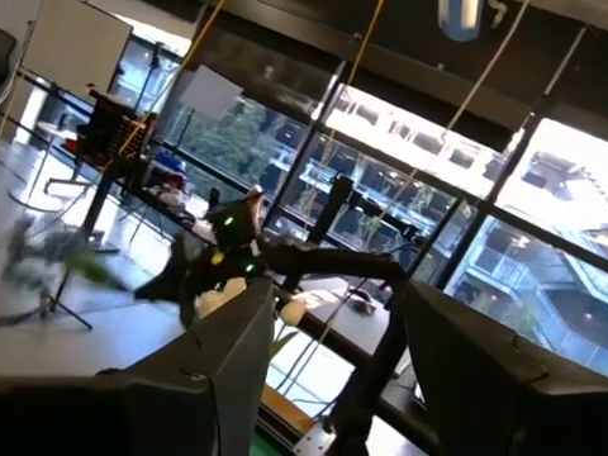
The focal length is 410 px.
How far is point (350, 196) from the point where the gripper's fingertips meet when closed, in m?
1.17

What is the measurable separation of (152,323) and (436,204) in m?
2.31

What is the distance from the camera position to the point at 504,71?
310.3cm

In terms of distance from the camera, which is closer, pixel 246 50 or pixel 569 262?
pixel 569 262

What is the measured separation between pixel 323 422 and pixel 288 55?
338.3 cm

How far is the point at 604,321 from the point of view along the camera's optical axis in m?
2.97

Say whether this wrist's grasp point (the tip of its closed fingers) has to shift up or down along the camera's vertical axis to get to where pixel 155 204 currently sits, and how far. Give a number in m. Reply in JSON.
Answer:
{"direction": "up", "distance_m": 0.154}

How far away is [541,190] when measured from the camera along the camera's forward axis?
3.10 metres

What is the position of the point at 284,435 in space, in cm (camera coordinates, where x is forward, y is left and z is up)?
(84.0, 4.1, -42.9)

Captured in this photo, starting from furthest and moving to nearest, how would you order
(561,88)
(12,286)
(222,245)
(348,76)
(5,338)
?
(348,76), (561,88), (12,286), (5,338), (222,245)

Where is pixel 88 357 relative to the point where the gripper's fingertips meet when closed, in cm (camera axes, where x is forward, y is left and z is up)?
(191.6, 109.2, -63.0)

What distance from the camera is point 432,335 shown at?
0.284 feet

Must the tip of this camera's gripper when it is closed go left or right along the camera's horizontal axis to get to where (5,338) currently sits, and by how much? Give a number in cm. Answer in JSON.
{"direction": "left", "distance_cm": 139.2}

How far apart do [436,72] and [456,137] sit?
0.53 m

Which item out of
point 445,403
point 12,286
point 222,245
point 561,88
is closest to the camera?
point 445,403

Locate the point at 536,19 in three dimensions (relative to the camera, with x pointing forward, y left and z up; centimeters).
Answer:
(303.0, -171.9, 154.2)

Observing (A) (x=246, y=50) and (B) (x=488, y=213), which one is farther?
(A) (x=246, y=50)

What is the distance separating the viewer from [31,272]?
2.41m

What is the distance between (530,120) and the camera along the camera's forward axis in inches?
121.57

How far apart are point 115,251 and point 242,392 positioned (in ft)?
11.62

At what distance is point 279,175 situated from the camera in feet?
12.34

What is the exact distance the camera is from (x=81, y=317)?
2.29 metres

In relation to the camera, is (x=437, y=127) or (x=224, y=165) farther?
(x=224, y=165)

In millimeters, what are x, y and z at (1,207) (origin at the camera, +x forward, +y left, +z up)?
(2971, 2221, 153)

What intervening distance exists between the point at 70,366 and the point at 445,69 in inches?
126.13

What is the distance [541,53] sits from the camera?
302.4 centimetres

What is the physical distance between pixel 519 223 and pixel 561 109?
0.87m
